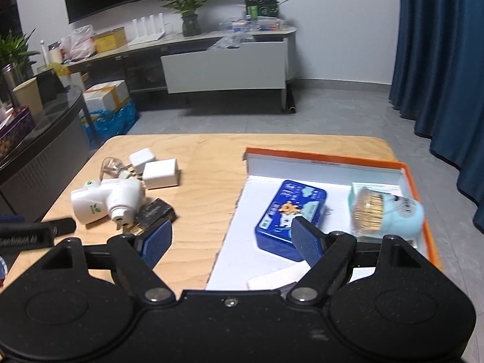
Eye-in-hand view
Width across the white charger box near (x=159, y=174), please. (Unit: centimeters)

5.5

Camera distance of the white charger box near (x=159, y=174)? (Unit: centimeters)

35.8

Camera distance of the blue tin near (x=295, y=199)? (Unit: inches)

10.9

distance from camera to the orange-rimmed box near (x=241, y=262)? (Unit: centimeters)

25.7

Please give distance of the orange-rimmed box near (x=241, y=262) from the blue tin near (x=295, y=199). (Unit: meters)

0.092

